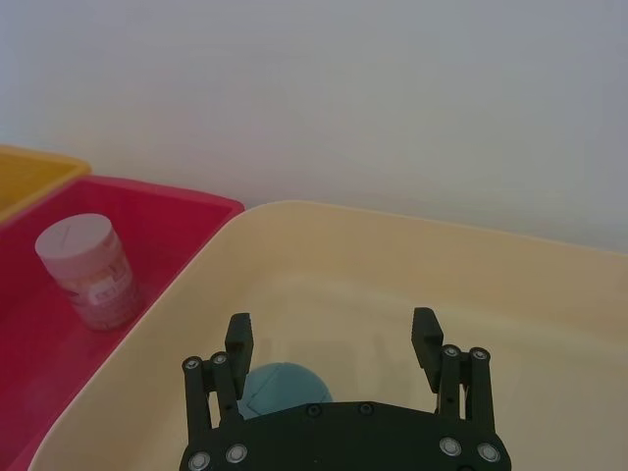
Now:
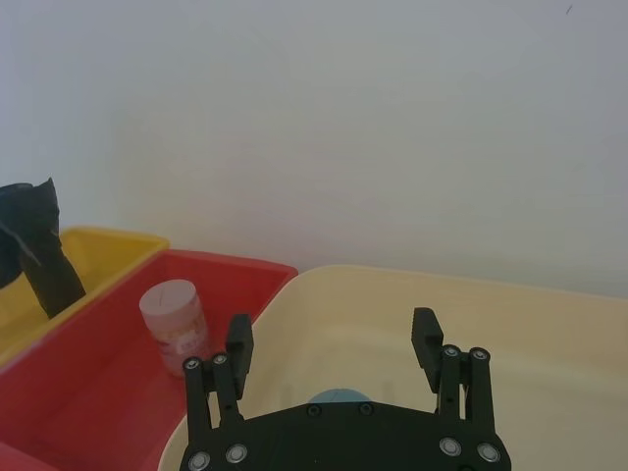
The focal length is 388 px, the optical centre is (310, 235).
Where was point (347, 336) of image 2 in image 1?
[303, 283]
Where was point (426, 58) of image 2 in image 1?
out of view
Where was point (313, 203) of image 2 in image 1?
[266, 122]
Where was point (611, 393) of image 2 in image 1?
[597, 353]
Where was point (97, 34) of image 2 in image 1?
out of view
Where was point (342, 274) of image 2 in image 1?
[298, 210]
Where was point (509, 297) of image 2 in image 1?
[498, 244]
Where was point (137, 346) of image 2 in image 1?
[51, 293]
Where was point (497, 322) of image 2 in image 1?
[479, 272]
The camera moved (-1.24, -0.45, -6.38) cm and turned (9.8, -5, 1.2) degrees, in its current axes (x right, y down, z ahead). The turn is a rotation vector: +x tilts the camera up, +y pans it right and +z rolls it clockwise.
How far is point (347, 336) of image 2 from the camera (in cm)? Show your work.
In image 1: (303, 283)
Lens distortion: small
Without the rotation = (303, 283) rotated by (-9.8, 5, -1.2) degrees = (339, 353)
Parallax in y = 353 - 336 = 17 px
Pixels from centre = 353 - 235 = 118 px
Depth = (focal length * move down - pixels from centre * move ahead) / parallax = (388 * (-0.45) - 118 * (-6.38)) / 17 = (-174.6 - (-752.84)) / 17 = 578.24 / 17 = 34.0 cm
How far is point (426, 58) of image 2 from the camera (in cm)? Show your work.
In image 1: out of view, so can't triangulate
Estimated depth ≈ 29.2 cm
